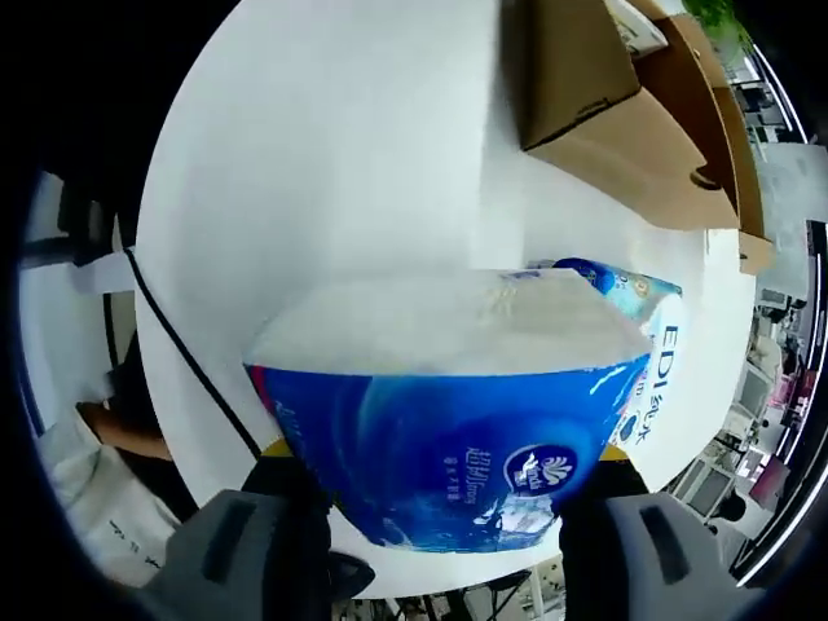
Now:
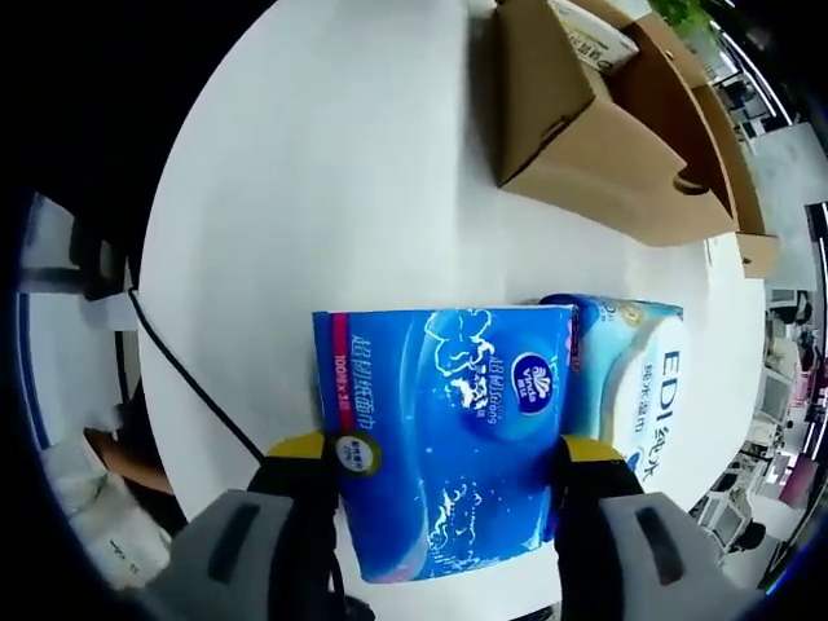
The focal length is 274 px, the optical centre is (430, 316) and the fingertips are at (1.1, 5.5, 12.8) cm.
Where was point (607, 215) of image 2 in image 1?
[622, 193]
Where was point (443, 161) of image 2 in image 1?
[472, 113]
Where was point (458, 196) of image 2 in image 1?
[484, 150]
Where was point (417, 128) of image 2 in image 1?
[446, 81]
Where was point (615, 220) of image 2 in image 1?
[628, 198]
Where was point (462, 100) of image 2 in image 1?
[493, 59]
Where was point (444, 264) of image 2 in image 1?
[466, 219]
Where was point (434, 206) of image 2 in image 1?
[459, 160]
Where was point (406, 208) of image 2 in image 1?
[432, 159]
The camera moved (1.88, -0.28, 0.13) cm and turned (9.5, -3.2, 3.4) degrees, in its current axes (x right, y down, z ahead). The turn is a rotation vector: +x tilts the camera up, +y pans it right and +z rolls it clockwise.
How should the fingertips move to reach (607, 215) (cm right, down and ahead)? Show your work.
Same point in image 1: (622, 193)
Lens distortion: too large to triangulate
Estimated depth ≈ 14.8 cm
Right of the camera ≈ 12.0 cm
Down from the camera ≈ -6.9 cm
From the fingertips = (right, down, depth) - fingertips = (12.0, -6.9, 14.8) - (1.1, 5.5, 12.8) = (10.9, -12.4, 2.0) cm
Between the fingers? no
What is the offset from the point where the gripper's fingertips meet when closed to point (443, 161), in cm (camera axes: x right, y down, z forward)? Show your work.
Same point in image 1: (472, 113)
Lens distortion: too large to triangulate
Estimated depth ≈ 14.5 cm
Right of the camera ≈ 0.7 cm
Down from the camera ≈ -9.3 cm
From the fingertips = (right, down, depth) - fingertips = (0.7, -9.3, 14.5) - (1.1, 5.5, 12.8) = (-0.4, -14.8, 1.7) cm
Between the fingers? no
